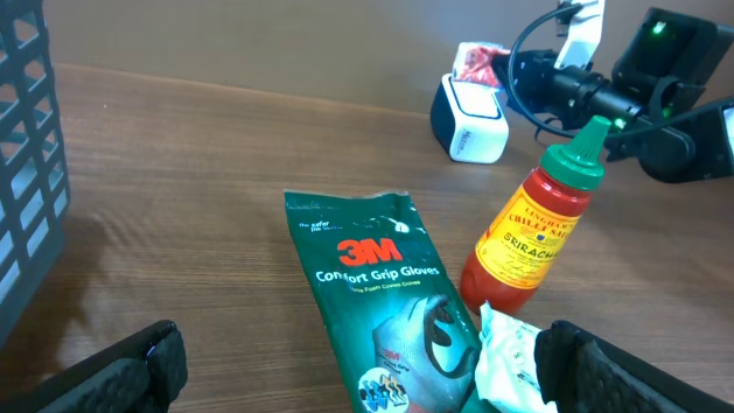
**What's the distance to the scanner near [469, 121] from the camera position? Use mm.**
It's about 522 mm away.

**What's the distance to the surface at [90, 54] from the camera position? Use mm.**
It's about 513 mm away.

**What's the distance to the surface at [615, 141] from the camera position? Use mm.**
It's about 363 mm away.

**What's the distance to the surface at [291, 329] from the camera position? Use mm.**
It's about 280 mm away.

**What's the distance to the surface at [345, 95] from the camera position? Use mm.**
It's about 619 mm away.

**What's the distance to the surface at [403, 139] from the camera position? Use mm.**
It's about 567 mm away.

